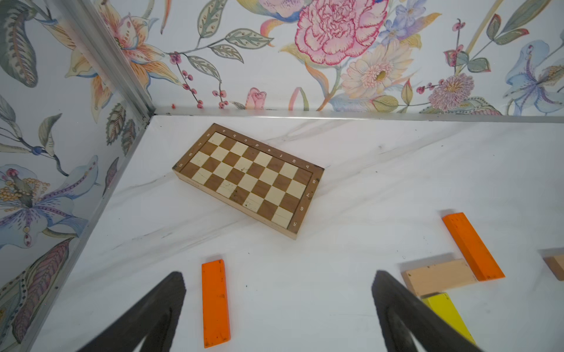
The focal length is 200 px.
Prompt: Estimate the vertical offset, in the gripper's frame, from the end-effector axis to the yellow plank located at (439, 302).
Response: Down: 16.5 cm.

Prompt: How far does the TCP still need to travel forward to reach the level of the yellow plank located at (439, 302)?
Response: Around 9.1 cm.

Prompt: Could you estimate how far the chequered board located at (259, 179) is from the camera?
Response: Around 33.2 cm.

Prompt: Is the gripper going to be short of the orange block located at (484, 267) even after moving 9.9 cm in the direction it points?
Response: Yes.

Prompt: Sideways adjustment for the yellow plank located at (439, 302)?
Response: Right: 20.3 cm.

Prompt: how much do we shift the wrist sideways to center the fingers on the chequered board located at (259, 179)
Response: Left: 3.3 cm.

Prompt: What's the horizontal offset of the orange block located at (484, 267) from the tool tip in this view?
Response: Right: 28.3 cm.

Prompt: How far ahead of your fingertips is the beige block located at (431, 279), counting only the way the gripper faces?
Response: Around 11.3 cm.

